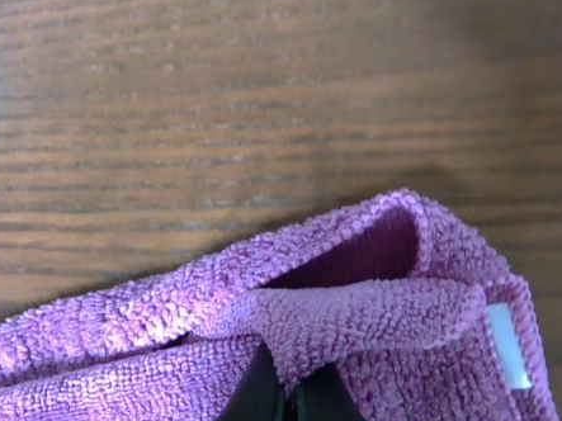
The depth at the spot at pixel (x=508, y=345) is 92mm.
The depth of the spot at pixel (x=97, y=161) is 135mm.
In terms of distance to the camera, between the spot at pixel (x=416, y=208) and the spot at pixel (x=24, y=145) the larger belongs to the spot at pixel (x=24, y=145).
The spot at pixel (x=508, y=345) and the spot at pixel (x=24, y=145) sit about 157mm from each other.
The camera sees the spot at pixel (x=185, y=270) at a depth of 113mm.
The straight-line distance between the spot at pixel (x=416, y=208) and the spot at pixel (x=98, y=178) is 99mm.
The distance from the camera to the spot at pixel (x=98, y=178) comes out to 134mm.
